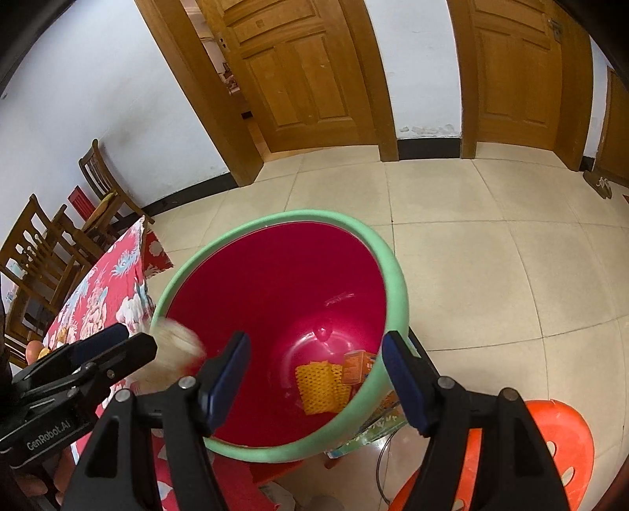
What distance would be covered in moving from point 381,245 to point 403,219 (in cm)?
81.0

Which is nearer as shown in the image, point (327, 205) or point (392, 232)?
point (392, 232)

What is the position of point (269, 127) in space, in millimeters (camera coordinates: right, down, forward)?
(-309, -984, 1399)

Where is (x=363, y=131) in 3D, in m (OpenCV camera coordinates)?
(0.288, -0.839, 1.234)

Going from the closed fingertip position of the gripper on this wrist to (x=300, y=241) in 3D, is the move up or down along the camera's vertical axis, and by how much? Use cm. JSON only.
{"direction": "up", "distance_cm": 7.3}

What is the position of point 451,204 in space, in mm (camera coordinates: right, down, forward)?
(578, -294, 875)

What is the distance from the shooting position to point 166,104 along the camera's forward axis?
929mm

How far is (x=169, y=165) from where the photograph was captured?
4.335 feet

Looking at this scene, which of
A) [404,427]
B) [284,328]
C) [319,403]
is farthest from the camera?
[404,427]

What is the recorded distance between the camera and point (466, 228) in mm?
790

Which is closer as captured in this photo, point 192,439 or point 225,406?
point 192,439

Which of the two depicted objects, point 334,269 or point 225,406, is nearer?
point 225,406

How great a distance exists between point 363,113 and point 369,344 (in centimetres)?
128.0

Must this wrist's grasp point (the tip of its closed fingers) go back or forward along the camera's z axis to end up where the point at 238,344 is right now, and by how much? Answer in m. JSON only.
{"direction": "back", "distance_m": 0.029}

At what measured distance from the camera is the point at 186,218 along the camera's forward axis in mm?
1469

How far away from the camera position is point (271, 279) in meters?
0.324

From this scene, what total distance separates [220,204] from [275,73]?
2.949 feet

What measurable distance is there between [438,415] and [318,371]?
31.8 cm

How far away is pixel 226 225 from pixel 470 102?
1434 millimetres

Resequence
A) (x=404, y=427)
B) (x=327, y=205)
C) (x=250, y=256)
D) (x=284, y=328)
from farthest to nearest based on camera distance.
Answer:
(x=327, y=205) → (x=404, y=427) → (x=284, y=328) → (x=250, y=256)

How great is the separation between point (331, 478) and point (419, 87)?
58.73 inches

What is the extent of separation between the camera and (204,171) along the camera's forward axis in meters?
1.373

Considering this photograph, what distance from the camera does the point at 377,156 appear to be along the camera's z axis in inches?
47.58

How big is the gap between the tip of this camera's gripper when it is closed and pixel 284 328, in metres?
0.288

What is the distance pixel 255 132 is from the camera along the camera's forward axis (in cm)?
153.5

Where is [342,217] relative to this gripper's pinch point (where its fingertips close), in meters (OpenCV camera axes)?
(0.024, -0.088, 0.090)

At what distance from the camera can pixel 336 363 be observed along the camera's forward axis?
1.276 feet
